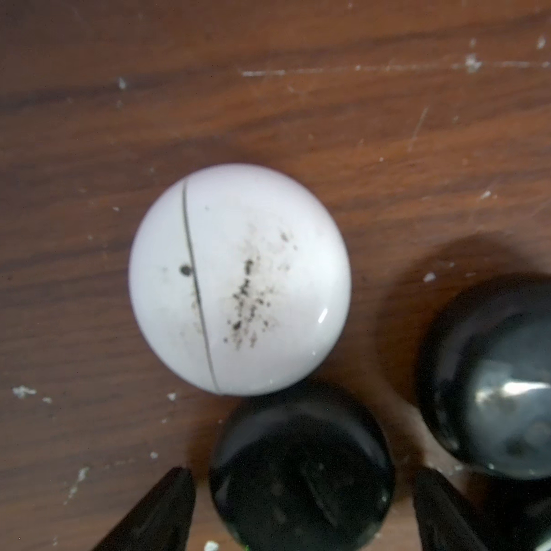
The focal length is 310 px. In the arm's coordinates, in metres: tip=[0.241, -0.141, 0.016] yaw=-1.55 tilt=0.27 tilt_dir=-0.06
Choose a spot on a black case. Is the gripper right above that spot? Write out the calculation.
Black case: pixel (301, 458)
Going straight down, the gripper lands at: (299, 469)
Offset right in the picture: about 0.000 m
Offset up in the picture: about 0.018 m
Picture right, in the arm's axes = (cos(yaw), sin(yaw)) = (cos(-1.55), sin(-1.55)) = (0.021, -1.000)
Picture up, in the arm's axes = (-sin(yaw), cos(yaw)) = (1.000, 0.021)
Move = offset right * picture right + offset up * picture up = 0.000 * (0.021, -1.000) + 0.018 * (1.000, 0.021) = (0.018, 0.000) m
Goal = tip + move = (0.241, -0.141) + (0.018, 0.000) = (0.259, -0.141) m
Length of the move = sqrt(0.018^2 + 0.000^2) = 0.018 m
Lined up (within 0.02 m)? 0.018 < 0.02, so yes
